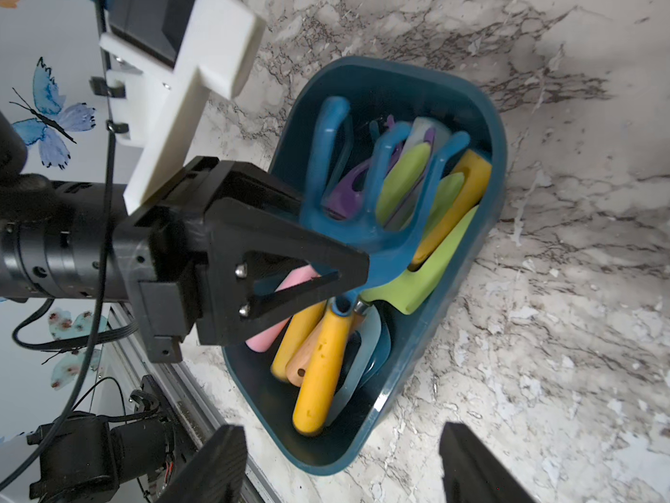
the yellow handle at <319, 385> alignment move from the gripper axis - 15 mm left / 82 mm down
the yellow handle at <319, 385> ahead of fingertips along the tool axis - 101 mm
